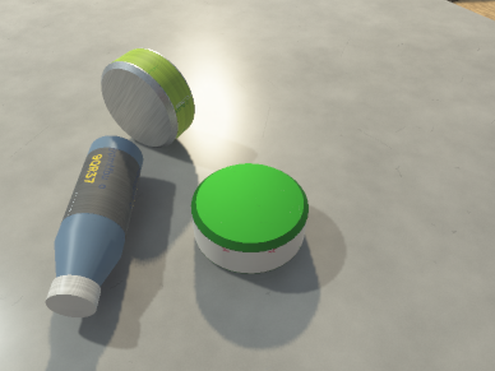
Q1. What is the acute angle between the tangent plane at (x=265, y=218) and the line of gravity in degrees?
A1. 90°

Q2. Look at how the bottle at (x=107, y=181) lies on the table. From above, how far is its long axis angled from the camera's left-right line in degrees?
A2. 89°

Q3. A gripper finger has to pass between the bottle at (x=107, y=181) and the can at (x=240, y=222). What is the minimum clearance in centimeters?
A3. 4.6 centimetres

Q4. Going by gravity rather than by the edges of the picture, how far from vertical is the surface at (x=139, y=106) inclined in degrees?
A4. 0°

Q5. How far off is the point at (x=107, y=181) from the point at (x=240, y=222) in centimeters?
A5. 10.1 centimetres

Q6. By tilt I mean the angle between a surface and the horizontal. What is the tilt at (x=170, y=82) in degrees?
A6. 48°

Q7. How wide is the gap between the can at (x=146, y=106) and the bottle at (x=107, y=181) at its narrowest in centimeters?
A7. 2.8 centimetres

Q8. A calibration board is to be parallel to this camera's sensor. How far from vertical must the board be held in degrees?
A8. 45°

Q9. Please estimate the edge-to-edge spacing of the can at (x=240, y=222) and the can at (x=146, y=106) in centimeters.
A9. 6.0 centimetres

